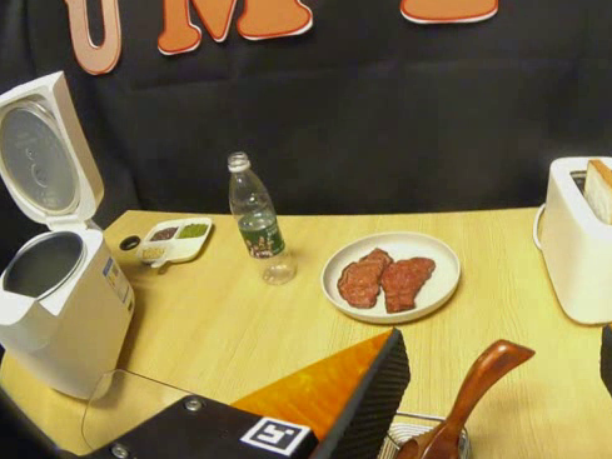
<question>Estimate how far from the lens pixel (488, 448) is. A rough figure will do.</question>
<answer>Its depth is about 30 cm.</answer>
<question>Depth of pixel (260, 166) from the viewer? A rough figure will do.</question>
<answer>80 cm from the camera.</answer>
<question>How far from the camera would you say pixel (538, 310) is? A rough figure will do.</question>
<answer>Maybe 43 cm.</answer>
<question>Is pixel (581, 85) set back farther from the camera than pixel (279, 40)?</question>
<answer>no</answer>
